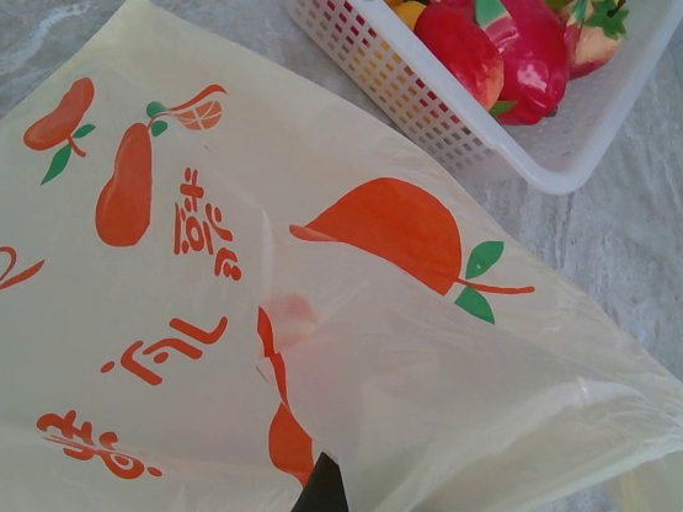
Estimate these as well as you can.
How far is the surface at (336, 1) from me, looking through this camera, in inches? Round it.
11 inches
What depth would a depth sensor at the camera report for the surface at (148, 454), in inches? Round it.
9 inches
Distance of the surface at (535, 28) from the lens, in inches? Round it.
13 inches
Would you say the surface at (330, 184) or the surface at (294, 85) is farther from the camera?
The surface at (294, 85)
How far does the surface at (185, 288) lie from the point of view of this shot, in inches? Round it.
9 inches
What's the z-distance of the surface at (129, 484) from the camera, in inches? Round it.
9 inches
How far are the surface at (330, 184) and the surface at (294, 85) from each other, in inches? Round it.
2 inches
